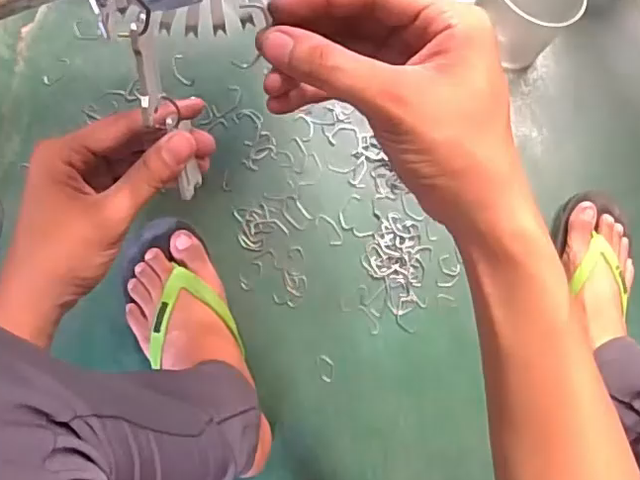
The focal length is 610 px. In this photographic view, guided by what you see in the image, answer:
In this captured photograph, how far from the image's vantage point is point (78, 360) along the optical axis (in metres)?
0.604

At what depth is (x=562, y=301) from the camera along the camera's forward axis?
0.270 m

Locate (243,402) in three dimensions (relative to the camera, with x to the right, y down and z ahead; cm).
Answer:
(-6.4, 13.7, 49.9)

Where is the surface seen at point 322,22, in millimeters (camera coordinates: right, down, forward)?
(2, -98, 263)

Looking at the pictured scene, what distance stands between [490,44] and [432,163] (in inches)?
2.48

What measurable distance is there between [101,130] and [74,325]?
0.347 meters

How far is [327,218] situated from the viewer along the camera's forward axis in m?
0.649

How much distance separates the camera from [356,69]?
24.7 cm

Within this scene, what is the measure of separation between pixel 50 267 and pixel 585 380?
0.925 ft

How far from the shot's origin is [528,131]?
2.207ft

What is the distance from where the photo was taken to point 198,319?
579 millimetres

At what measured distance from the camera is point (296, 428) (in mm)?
621

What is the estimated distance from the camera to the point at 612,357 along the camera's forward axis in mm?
532

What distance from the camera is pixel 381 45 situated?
28.5 centimetres

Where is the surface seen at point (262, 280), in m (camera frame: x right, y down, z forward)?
(-0.060, 0.043, 0.635)
